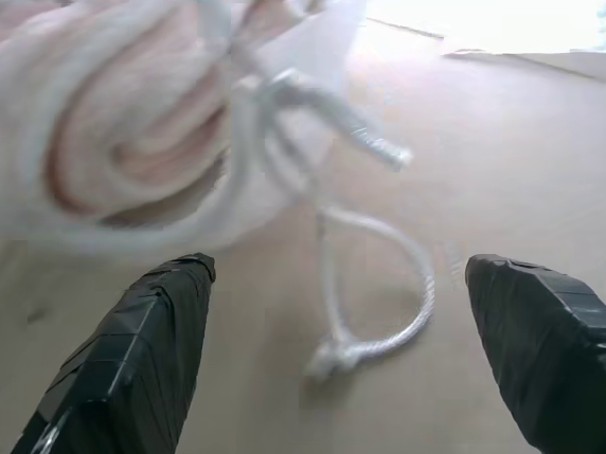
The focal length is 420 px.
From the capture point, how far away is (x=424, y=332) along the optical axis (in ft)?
0.416

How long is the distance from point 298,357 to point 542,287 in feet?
0.239

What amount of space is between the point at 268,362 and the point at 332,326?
0.022 meters

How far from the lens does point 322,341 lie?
5.01 inches

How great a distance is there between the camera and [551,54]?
0.212 metres

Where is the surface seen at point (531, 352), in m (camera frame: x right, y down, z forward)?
(0.040, 0.022, 0.075)

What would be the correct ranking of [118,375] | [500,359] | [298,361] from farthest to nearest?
[298,361], [500,359], [118,375]

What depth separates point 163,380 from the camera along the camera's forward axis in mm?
67

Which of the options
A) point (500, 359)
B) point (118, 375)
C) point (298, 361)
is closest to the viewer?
point (118, 375)

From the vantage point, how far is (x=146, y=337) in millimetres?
64

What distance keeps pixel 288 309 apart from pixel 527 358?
72 millimetres

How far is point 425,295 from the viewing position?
13.4 centimetres

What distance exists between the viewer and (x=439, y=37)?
229mm

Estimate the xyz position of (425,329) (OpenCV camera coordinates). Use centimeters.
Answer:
(3.7, 3.1, 12.7)

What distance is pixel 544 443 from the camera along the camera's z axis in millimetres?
71

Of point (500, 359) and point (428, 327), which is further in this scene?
point (428, 327)

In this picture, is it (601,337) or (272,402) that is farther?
(272,402)

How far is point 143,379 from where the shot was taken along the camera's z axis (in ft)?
0.199

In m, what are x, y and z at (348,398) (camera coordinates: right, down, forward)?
(0.013, 0.048, 0.118)

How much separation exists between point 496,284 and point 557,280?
14 millimetres

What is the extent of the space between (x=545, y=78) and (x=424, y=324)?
151 mm

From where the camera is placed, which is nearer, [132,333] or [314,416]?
[132,333]
